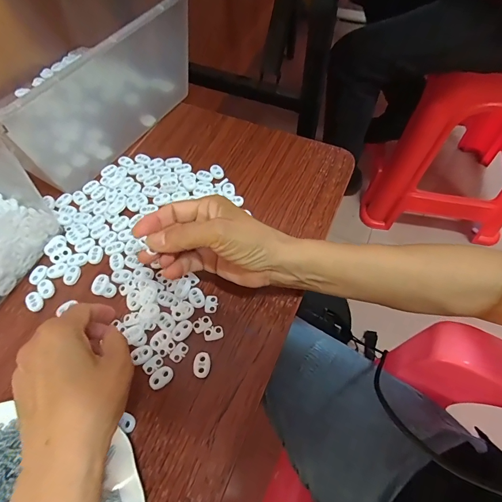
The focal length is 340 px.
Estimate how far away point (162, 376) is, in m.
0.31
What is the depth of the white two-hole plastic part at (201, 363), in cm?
31.8
